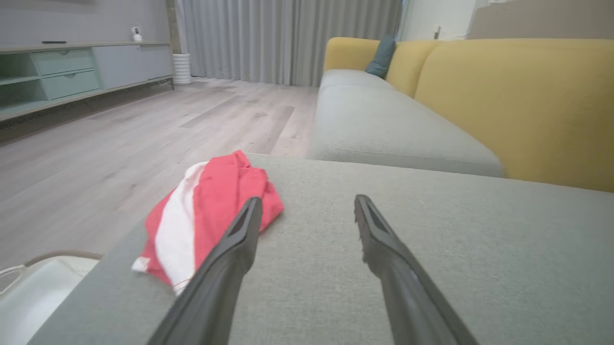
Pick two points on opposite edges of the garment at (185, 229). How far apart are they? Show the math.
True size ≈ 19.7 cm
Endpoints: (133, 269), (264, 170)
Apparent size = √((264 - 133)² + (269 - 170)²) = 164 px
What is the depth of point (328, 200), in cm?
35.5
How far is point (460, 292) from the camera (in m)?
0.232
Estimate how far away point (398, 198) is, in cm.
36.9
